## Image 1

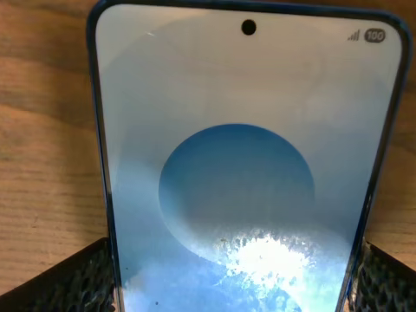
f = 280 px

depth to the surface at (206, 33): 6 cm
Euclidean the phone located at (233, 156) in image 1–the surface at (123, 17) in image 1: 4 cm
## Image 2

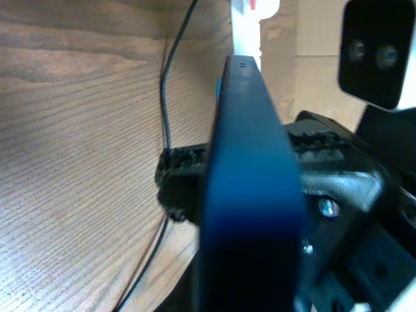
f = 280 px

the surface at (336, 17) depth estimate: 71 cm
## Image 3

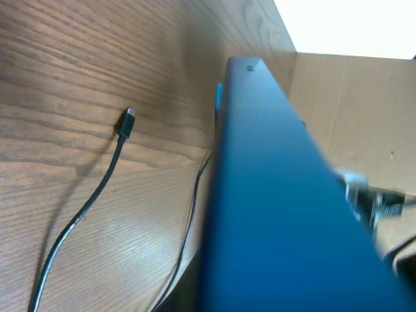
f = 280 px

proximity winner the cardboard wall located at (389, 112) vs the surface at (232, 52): the surface at (232, 52)
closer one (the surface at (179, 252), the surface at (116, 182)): the surface at (116, 182)
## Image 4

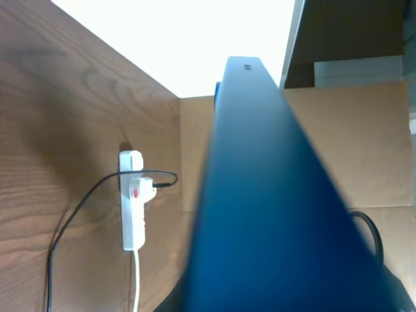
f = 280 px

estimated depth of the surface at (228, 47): 60 cm
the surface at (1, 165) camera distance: 34 cm
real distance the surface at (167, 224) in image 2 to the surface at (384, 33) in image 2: 29 cm
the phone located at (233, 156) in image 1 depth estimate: 7 cm
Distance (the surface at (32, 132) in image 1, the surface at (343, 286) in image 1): 11 cm
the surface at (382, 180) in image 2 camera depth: 10 cm
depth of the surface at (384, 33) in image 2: 10 cm
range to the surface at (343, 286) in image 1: 9 cm
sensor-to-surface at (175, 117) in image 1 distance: 7 cm
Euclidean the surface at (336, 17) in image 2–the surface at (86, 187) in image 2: 76 cm
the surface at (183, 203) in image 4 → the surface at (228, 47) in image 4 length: 61 cm
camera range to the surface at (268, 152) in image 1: 7 cm
